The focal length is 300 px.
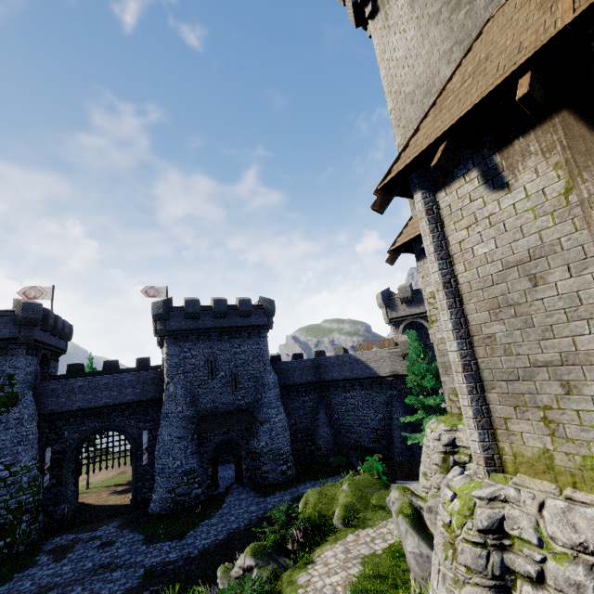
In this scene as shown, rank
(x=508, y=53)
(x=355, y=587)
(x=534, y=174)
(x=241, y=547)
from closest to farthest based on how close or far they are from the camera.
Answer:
(x=534, y=174)
(x=508, y=53)
(x=355, y=587)
(x=241, y=547)

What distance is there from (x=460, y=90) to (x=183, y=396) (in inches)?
1079

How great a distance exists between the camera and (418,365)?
22312 mm

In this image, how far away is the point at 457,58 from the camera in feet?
28.6

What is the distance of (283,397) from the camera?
32344 mm

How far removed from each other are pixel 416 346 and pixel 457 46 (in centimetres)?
1923

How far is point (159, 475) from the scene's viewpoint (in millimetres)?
23953

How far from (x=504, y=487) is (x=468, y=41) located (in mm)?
10965

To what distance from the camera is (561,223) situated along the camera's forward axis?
407cm

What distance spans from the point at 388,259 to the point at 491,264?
18.3 ft

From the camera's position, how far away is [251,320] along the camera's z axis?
30297 millimetres

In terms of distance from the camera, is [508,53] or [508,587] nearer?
[508,587]

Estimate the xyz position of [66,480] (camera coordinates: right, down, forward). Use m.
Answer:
(-18.78, 14.93, 24.19)

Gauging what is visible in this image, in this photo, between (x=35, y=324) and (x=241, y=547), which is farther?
(x=35, y=324)

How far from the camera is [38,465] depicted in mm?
22031

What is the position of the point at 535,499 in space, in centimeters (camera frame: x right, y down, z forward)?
(330, 281, 412)

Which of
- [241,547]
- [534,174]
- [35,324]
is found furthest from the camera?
[35,324]

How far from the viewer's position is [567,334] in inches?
158

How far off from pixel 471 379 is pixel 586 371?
1.54m

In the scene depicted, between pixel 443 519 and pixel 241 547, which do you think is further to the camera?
pixel 241 547

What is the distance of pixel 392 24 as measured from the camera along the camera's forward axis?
36.3ft

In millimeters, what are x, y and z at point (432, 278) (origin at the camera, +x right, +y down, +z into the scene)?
(2636, -351, 5758)

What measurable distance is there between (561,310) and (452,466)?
6038 mm
